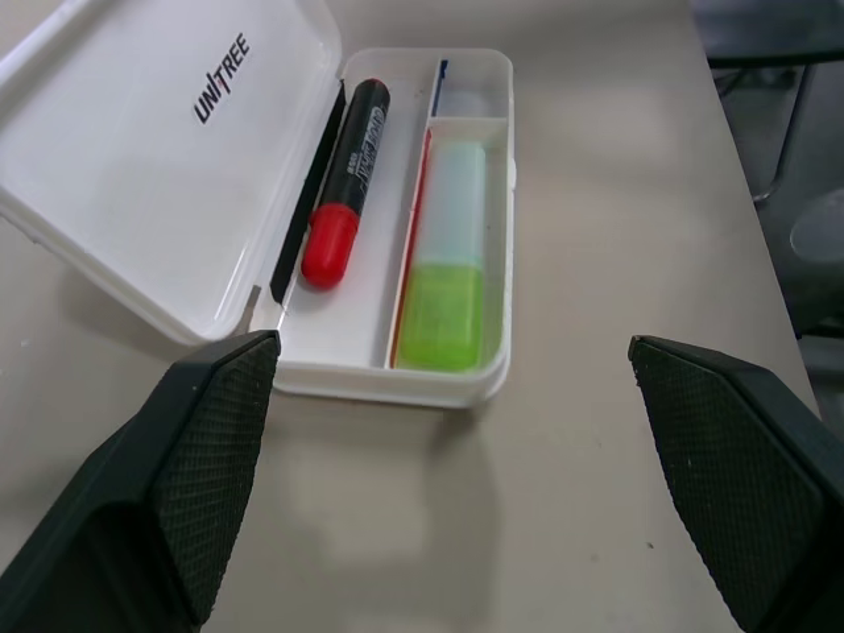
Tell me if the red marker at 335,220 would slide into a 0.03 m opening without touching the sides.
1. Yes
2. No
1

